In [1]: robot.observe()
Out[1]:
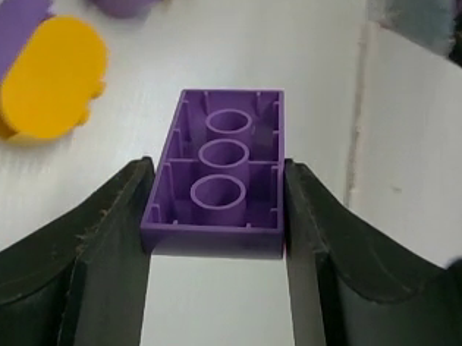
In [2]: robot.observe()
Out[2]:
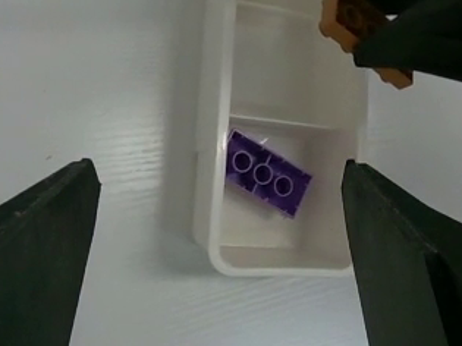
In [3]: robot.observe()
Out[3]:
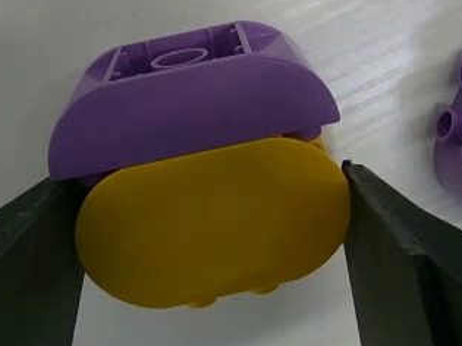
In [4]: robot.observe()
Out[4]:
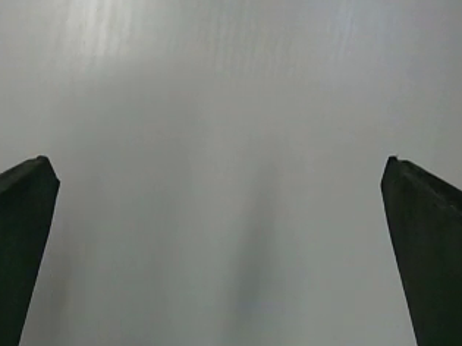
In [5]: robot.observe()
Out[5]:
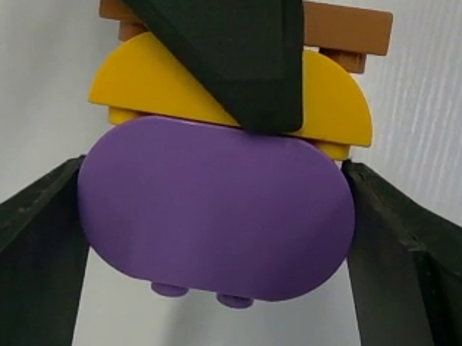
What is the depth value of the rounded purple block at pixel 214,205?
129 millimetres
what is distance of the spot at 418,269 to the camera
85 millimetres
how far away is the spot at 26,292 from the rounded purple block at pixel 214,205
43 millimetres
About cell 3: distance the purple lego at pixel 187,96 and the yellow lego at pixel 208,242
33 millimetres
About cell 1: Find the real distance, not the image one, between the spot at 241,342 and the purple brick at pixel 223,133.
215 millimetres
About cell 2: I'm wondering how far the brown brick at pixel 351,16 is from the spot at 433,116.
198 millimetres
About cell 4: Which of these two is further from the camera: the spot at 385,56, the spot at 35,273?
The spot at 385,56
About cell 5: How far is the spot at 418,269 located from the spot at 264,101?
48 millimetres
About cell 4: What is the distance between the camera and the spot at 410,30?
301 millimetres
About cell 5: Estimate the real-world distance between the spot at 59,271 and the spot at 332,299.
191 millimetres
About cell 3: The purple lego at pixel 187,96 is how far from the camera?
116 millimetres
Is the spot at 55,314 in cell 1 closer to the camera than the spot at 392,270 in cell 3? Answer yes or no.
Yes
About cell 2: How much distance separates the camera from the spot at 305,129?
385 millimetres
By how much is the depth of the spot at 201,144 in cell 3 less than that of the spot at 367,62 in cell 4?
179 millimetres
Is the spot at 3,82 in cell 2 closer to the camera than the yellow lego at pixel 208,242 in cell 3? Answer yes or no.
No
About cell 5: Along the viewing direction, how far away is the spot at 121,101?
128 millimetres
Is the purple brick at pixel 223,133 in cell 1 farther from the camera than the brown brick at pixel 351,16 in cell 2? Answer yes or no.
No
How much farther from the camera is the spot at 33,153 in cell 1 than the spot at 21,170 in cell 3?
134 millimetres
